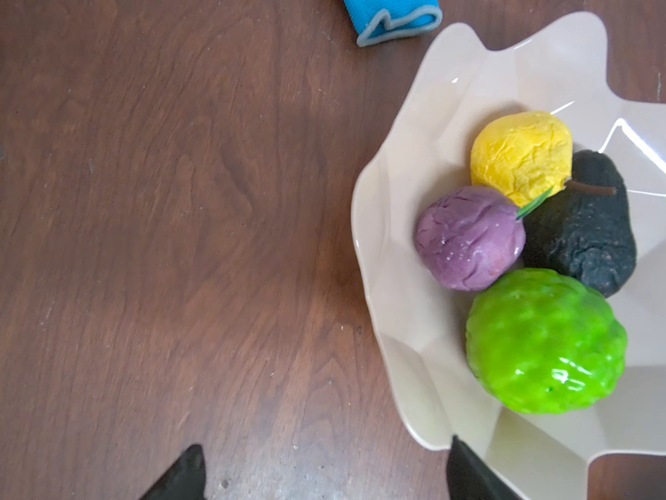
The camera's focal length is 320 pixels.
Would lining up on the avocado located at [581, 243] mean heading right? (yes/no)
yes
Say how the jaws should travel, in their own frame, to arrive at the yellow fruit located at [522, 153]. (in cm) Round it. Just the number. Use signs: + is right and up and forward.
(12, 6, 14)
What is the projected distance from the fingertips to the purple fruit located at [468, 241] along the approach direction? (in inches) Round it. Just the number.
4
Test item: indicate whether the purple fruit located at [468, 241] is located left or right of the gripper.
right
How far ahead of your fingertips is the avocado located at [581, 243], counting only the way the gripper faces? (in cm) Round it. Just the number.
12
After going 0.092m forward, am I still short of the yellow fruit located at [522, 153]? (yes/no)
yes
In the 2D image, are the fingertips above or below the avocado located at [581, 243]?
below
